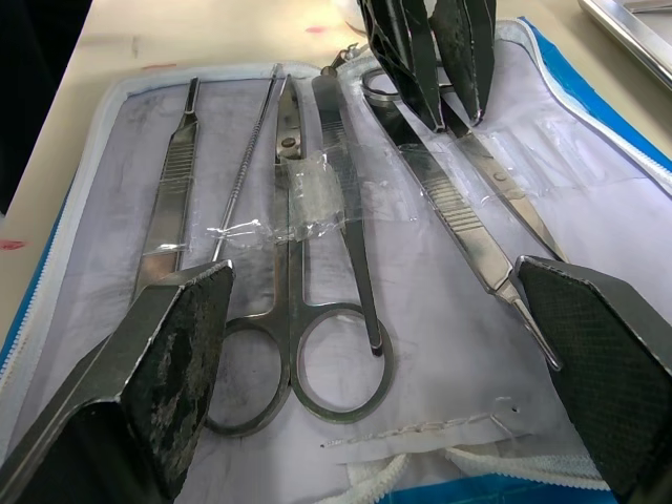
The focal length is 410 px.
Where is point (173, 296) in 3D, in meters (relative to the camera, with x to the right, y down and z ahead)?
(-0.029, 0.009, 0.074)

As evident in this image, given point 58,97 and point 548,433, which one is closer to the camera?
point 548,433

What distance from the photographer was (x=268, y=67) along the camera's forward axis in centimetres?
16.0

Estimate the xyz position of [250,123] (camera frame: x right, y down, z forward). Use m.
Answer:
(-0.029, -0.043, 0.142)

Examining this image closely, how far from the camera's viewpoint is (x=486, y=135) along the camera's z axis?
13.3 centimetres

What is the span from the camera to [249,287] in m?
0.10

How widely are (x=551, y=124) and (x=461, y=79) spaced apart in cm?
3.3

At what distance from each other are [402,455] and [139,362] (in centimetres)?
5.1

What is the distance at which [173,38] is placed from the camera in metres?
0.18

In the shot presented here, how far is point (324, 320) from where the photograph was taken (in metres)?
0.10

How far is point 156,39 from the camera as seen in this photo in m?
0.18

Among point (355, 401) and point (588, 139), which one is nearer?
point (355, 401)

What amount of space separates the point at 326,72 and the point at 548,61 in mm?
88

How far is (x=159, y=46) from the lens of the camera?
178 mm

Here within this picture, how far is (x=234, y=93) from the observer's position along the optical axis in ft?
0.50

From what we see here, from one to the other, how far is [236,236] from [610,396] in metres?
0.09

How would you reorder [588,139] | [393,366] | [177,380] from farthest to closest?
[588,139] > [393,366] > [177,380]
